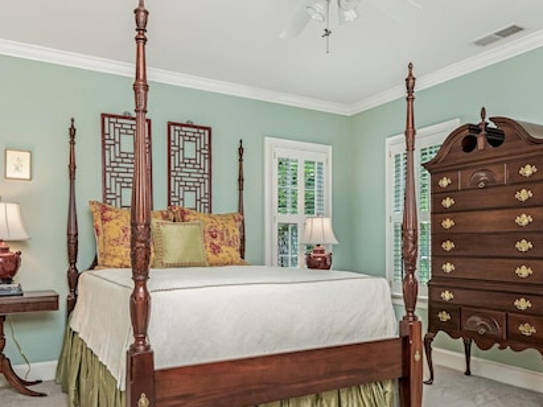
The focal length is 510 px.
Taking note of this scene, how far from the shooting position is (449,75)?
14.5 feet

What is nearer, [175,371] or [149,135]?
[175,371]

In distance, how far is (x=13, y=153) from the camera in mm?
3928

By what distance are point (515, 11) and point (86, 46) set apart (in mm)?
3049

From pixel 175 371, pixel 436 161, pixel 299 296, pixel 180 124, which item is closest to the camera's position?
pixel 175 371

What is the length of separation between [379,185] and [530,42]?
190 cm

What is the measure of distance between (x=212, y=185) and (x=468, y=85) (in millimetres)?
2376

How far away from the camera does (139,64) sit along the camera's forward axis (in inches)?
83.1

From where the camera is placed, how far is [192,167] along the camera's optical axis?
15.2 feet

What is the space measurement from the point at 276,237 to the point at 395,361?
8.33ft

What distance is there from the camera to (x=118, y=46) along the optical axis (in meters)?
4.00

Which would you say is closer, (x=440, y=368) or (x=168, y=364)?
(x=168, y=364)

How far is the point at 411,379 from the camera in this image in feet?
8.61

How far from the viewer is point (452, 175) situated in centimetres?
366

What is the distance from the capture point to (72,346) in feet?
11.7

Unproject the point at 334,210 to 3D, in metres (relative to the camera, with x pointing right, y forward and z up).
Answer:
(0.69, 5.48, -0.09)

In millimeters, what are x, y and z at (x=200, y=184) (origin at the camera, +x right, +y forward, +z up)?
(-648, 4672, 166)

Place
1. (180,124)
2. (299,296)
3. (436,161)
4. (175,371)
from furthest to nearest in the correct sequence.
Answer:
(180,124) → (436,161) → (299,296) → (175,371)

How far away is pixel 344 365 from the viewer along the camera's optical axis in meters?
2.47

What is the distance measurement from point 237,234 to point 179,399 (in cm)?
243

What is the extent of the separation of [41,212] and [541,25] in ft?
12.8

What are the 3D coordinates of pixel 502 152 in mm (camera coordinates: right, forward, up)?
(1502, 3301, 326)
